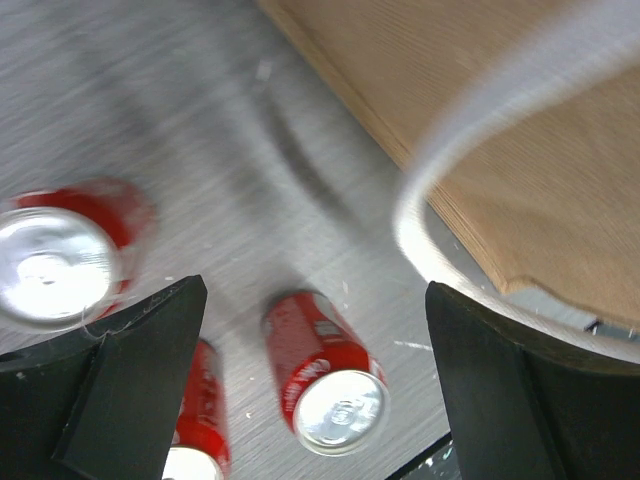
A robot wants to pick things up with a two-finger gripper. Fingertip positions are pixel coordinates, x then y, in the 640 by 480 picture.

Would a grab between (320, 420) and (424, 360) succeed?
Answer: No

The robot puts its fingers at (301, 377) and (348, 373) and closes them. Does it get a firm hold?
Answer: No

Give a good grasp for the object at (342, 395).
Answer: [[264, 415], [385, 346]]

